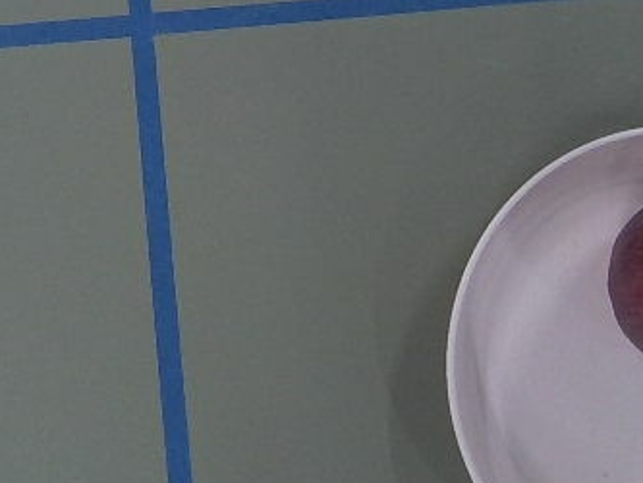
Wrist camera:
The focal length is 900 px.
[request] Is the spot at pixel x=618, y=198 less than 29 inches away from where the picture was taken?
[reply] Yes.
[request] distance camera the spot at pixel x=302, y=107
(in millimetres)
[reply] Roughly 389 millimetres.
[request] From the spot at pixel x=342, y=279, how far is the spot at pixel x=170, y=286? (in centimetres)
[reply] Roughly 7.4 centimetres.
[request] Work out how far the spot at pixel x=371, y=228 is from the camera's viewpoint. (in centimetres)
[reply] Roughly 39.1 centimetres.
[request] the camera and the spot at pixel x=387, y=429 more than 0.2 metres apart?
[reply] Yes.
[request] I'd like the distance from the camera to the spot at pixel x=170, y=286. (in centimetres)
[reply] Roughly 38.4 centimetres.
